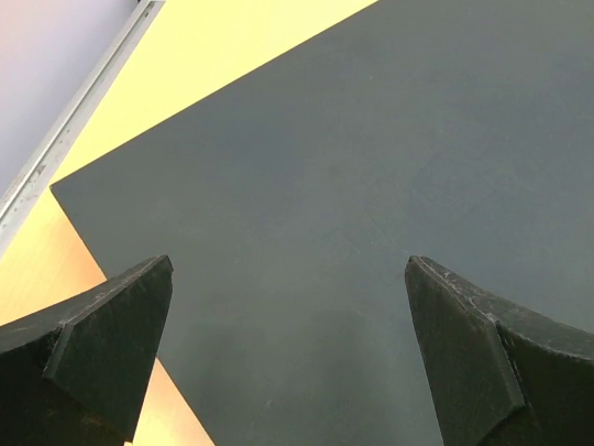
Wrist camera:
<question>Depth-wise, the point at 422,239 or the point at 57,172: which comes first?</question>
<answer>the point at 422,239</answer>
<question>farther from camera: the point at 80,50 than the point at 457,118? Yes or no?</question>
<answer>yes</answer>
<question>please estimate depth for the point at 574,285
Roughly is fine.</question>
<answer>~0.18 metres</answer>
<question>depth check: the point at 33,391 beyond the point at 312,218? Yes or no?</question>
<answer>no</answer>
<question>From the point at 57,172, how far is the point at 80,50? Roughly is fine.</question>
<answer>~0.16 metres</answer>
